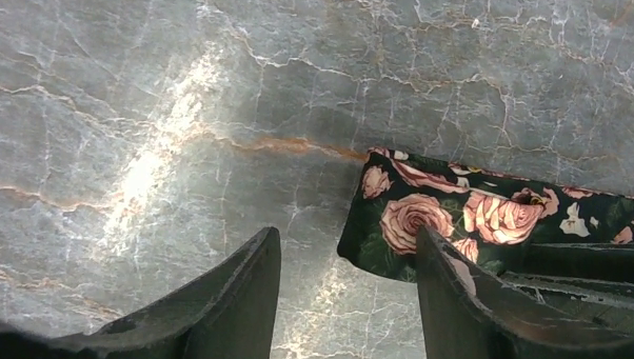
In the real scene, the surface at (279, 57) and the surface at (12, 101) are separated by 4 inches, point to point.
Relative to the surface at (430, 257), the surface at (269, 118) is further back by 2 inches.
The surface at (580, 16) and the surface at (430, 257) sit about 5 inches from each other.
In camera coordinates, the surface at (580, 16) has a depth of 7 inches.
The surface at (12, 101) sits 6 inches from the camera.
